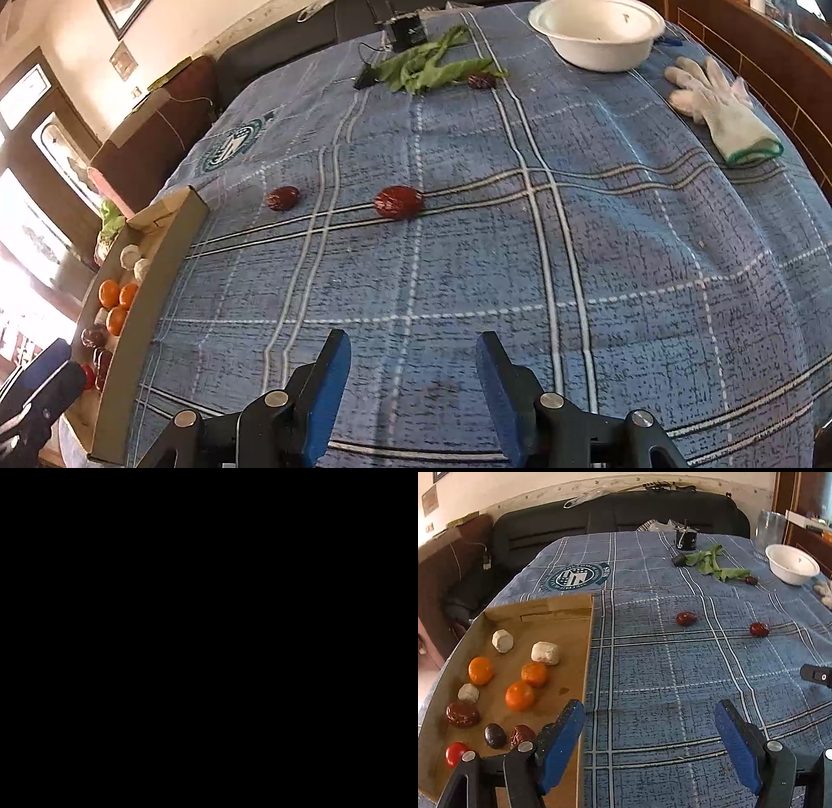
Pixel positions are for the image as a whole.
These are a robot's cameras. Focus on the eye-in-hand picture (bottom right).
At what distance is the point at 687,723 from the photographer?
7.51 inches

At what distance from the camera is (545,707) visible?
0.212 metres

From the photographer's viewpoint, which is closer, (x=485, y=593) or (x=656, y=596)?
(x=656, y=596)

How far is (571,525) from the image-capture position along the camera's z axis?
1.241 metres

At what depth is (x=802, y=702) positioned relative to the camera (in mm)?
180

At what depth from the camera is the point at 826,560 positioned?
1.894 ft

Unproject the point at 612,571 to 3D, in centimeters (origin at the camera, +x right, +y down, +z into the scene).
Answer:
(-2.7, -14.6, 44.6)

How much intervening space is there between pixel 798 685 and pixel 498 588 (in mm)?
1589

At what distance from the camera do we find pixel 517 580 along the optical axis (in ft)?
1.463

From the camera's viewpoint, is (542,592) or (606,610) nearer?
(606,610)

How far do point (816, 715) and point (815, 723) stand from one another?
13 millimetres

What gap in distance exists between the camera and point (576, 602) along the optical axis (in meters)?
0.310

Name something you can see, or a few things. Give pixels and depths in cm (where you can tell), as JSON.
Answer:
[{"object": "dark sofa", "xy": [616, 514], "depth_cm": 118.8}, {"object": "cardboard tray", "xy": [586, 654]}, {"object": "small red fruit", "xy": [456, 754]}]

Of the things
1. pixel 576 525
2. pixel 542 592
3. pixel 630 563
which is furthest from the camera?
pixel 576 525

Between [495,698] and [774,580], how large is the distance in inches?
21.85

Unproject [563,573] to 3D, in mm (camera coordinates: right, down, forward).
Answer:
(-141, -150, 459)

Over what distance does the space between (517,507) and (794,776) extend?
6.445 feet

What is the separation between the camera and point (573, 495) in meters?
1.304
